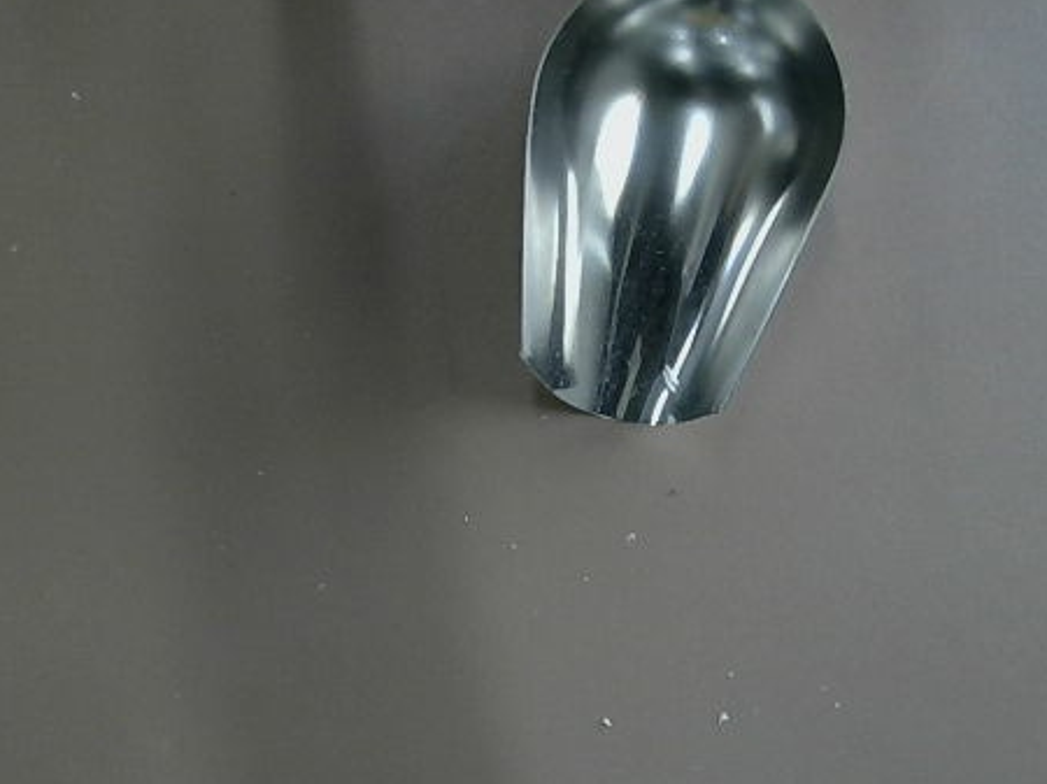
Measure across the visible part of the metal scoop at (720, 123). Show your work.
Actual size ≈ 9.5 cm
Edges: (530, 116), (842, 128)
Apparent size = √((842 − 530)² + (128 − 116)²) = 312 px
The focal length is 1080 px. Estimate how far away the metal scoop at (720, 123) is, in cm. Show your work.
Depth = focal length × actual size ÷ apparent size = 1080 × 9.5 ÷ 312 = 32.9 cm
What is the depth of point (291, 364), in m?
0.368
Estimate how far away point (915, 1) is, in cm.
36.9
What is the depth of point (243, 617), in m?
0.366
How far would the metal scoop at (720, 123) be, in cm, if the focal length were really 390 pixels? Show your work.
Depth = focal length × actual size ÷ apparent size = 390 × 9.5 ÷ 312 = 11.9 cm
